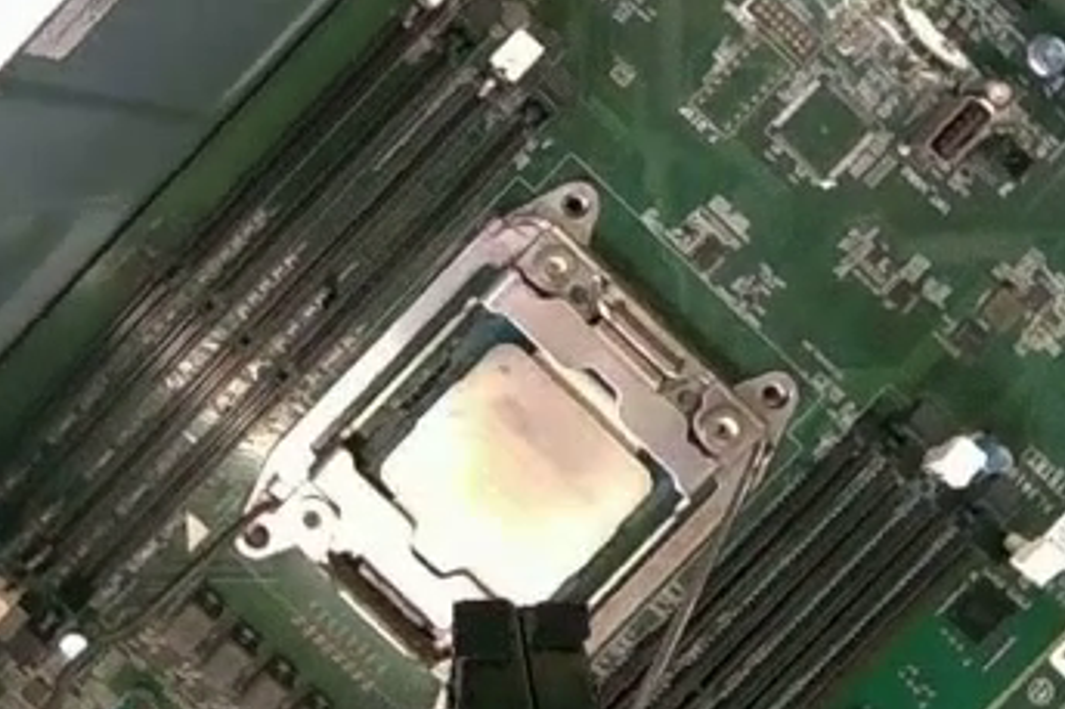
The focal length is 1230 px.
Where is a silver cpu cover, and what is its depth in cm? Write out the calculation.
Position in the image: (524, 447)
Edges: (369, 616), (655, 320)
Apparent size = sqrt((655 - 369)^2 + (616 - 320)^2) = 412 px
Real size: about 8.2 cm
Distance = focal length * real size / apparent size = 1230 * 8.2 / 412 = 24.5 cm
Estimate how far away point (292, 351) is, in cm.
24.9
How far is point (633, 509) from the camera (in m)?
0.245
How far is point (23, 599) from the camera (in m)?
0.240
